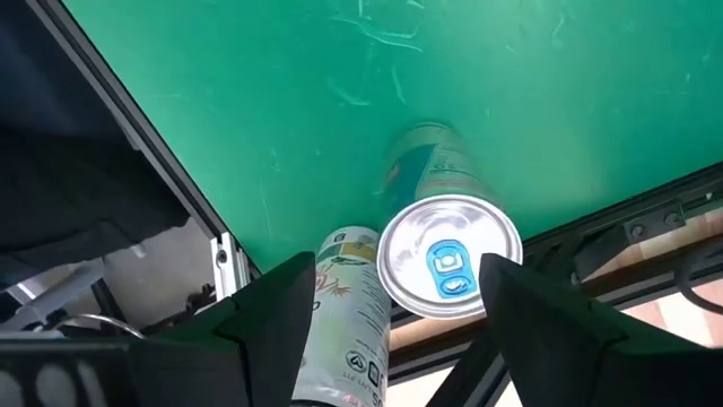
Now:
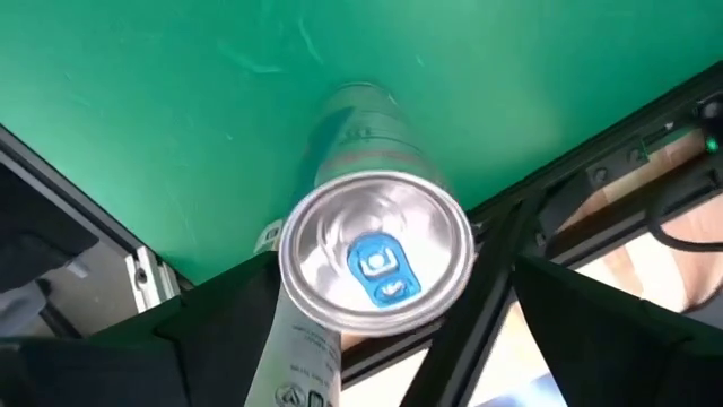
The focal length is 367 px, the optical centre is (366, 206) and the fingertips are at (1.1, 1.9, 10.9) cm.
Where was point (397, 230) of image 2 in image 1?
[466, 240]
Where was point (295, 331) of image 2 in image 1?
[359, 315]
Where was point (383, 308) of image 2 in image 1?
[445, 299]
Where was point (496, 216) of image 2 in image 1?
[535, 253]
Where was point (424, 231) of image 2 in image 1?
[485, 243]
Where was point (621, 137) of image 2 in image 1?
[662, 199]
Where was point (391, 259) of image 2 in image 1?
[458, 261]
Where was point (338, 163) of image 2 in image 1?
[431, 185]
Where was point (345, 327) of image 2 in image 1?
[414, 308]
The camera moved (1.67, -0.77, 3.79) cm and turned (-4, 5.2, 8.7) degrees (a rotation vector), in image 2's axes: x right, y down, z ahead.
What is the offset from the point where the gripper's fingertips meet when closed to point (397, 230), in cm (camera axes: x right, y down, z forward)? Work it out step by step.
Match in image 1: (466, 240)
Lens distortion: small
Without the rotation = (466, 240) rotated by (4, -5.2, -8.7) degrees = (433, 201)
Shift in x = 433 - 397 = 36 px
Pixels from centre = 433 - 366 = 67 px
Depth = (focal length · move right - pixels from centre · move ahead) / shift = (367 · 1.67 - 67 · 3.79) / 36 = (612.89 - 253.93) / 36 = 358.96 / 36 = 10.0 cm
Right of the camera = (x - centre x) · depth / focal length = (397 - 366) · 10.0 / 367 = 0.8 cm
Down from the camera = (y - centre y) · depth / focal length = (230 - 206) · 10.0 / 367 = 0.7 cm
Offset = (right, down, depth) - fingertips = (0.8, 0.7, 10.0) - (1.1, 1.9, 10.9) = (-0.3, -1.2, -0.9) cm
Between the fingers? maybe
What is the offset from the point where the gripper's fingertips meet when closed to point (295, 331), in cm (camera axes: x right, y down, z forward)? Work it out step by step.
Match in image 1: (359, 315)
Lens distortion: small
Without the rotation = (359, 315) rotated by (4, -5.2, -8.7) degrees = (341, 290)
Shift in x = 341 - 295 = 46 px
Pixels from centre = 341 - 366 = -25 px
Depth = (focal length · move right - pixels from centre · move ahead) / shift = (367 · 1.67 - (-25) · 3.79) / 46 = (612.89 - (-94.75)) / 46 = 707.64 / 46 = 15.4 cm
Right of the camera = (x - centre x) · depth / focal length = (295 - 366) · 15.4 / 367 = -3.0 cm
Down from the camera = (y - centre y) · depth / focal length = (331 - 206) · 15.4 / 367 = 5.2 cm
Offset = (right, down, depth) - fingertips = (-3.0, 5.2, 15.4) - (1.1, 1.9, 10.9) = (-4.1, 3.3, 4.5) cm
Between the fingers? no
